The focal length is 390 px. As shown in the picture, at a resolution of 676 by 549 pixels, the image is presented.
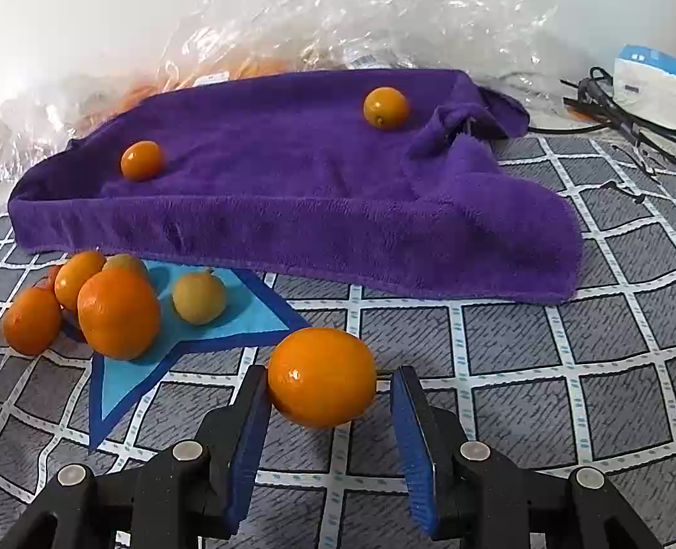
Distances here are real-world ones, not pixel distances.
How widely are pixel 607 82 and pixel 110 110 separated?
585mm

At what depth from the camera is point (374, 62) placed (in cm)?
32.5

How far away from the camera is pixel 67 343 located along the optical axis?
0.571 ft

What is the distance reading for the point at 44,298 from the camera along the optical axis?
0.561 ft

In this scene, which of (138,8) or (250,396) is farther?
(138,8)

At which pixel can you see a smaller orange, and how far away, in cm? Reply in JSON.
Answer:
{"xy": [322, 377], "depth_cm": 10.5}

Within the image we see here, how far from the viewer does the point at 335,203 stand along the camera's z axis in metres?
0.160

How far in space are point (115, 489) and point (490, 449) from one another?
0.083m

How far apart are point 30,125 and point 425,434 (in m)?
0.533

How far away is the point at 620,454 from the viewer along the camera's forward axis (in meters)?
0.098

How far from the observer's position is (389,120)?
0.871 ft

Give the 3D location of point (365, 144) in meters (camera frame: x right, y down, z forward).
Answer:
(0.019, -0.091, 0.265)

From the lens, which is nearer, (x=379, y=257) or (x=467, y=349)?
(x=467, y=349)

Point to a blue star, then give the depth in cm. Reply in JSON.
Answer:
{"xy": [203, 334], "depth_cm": 17.0}

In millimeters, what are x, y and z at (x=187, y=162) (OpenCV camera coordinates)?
(-119, -89, 289)

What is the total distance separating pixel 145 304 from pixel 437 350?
123mm

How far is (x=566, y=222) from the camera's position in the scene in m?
0.143

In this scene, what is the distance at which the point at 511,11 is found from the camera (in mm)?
299

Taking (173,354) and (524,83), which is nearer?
(173,354)

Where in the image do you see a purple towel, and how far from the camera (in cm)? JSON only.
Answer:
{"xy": [298, 200], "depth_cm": 16.6}
